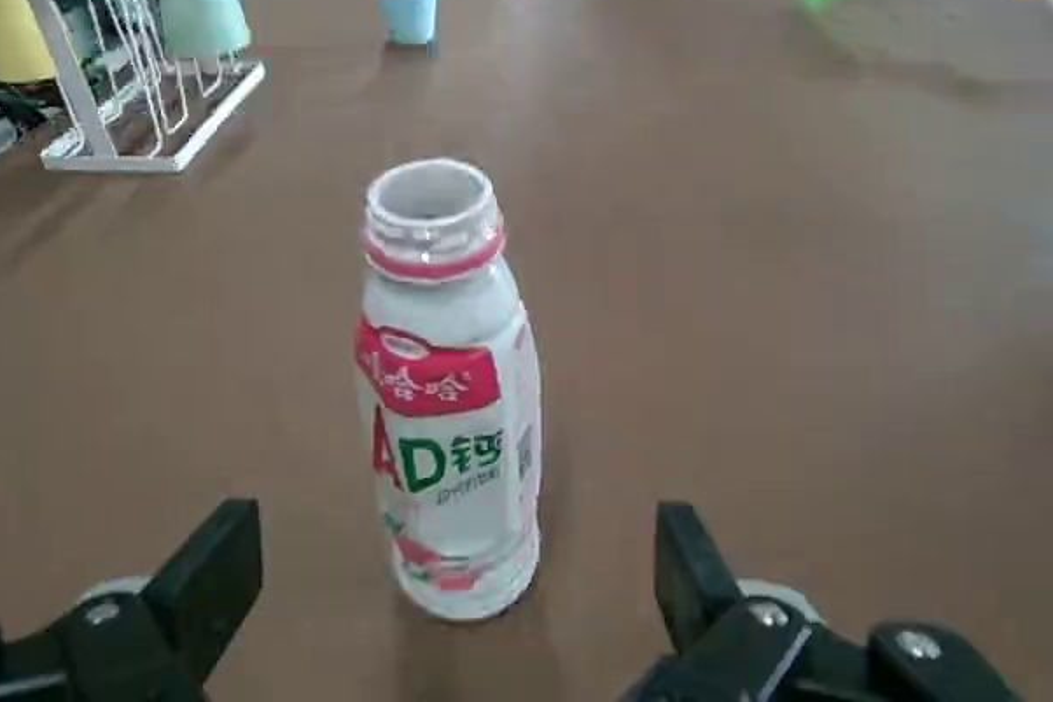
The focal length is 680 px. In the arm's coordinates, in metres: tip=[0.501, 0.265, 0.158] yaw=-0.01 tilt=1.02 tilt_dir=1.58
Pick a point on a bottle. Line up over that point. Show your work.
Bottle: at (448, 368)
Where the gripper would land: below the picture
Gap right in the picture ~ -0.008 m
Gap up in the picture ~ 0.051 m
Picture right, in the arm's axes = (cos(yaw), sin(yaw)) = (cos(-0.01), sin(-0.01)) = (1.000, -0.010)
Picture up, in the arm's axes = (-sin(yaw), cos(yaw)) = (0.010, 1.000)
Move = gap right * picture right + gap up * picture up = -0.008 * (1.000, -0.010) + 0.051 * (0.010, 1.000) = (-0.007, 0.051) m
Target = tip + move = (0.501, 0.265) + (-0.007, 0.051) = (0.494, 0.316) m
Length of the move = sqrt((-0.007)**2 + 0.051**2) = 0.051 m
Lined up to begin with (within 0.02 m)? 0.051 >= 0.02, so no
